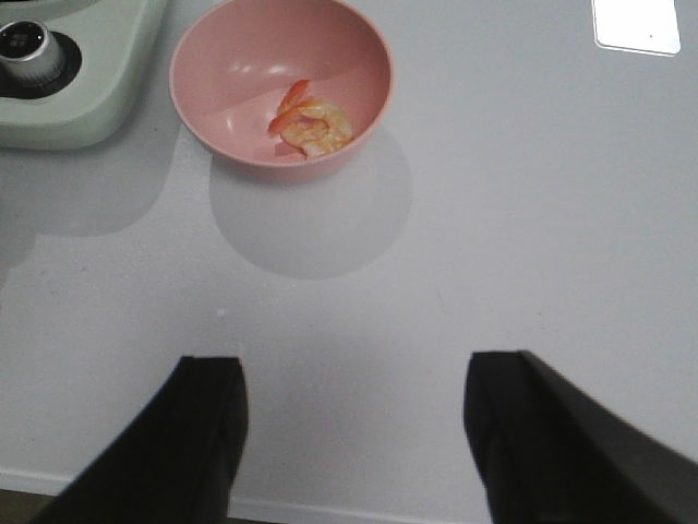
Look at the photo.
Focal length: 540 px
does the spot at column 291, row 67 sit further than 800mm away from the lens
No.
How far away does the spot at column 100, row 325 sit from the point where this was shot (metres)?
Around 0.319m.
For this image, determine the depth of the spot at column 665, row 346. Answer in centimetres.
That's 32.7cm.
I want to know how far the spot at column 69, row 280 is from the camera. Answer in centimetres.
That's 32.9cm.
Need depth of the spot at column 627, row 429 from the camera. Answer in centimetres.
I'd estimate 8.1cm.
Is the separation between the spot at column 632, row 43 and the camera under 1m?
Yes.
